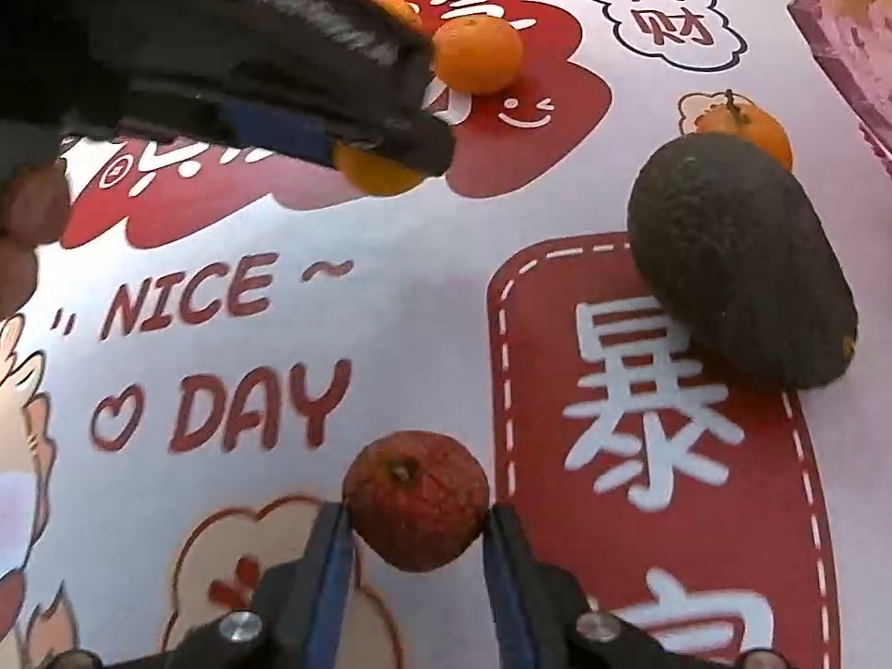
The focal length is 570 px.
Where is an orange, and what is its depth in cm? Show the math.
Position in the image: (373, 177)
Opposite edges: (333, 162), (413, 189)
Size in the image = √((413 - 333)² + (189 - 162)²) = 84 px
True size ≈ 2.7 cm
Distance from the camera = focal length × true size / size in the image = 570 × 2.7 / 84 = 18.3 cm
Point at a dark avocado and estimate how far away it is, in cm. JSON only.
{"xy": [737, 262], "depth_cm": 12.5}
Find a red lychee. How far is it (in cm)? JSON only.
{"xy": [416, 500], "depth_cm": 11.0}
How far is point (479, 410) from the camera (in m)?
0.172
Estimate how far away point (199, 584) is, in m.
0.164
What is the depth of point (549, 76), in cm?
25.0
